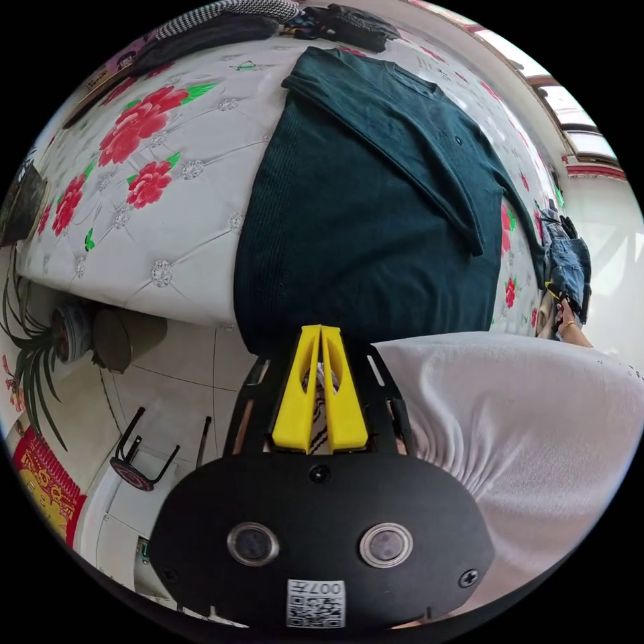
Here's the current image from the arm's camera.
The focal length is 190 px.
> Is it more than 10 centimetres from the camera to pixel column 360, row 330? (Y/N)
Y
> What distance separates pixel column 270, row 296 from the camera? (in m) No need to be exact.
Approx. 0.19 metres
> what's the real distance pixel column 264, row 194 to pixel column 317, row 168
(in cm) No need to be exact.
Approx. 7 centimetres
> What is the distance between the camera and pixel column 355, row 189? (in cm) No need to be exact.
Approx. 18 centimetres
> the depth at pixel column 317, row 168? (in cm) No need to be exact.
Approx. 17 centimetres
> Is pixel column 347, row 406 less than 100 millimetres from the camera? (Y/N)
Y
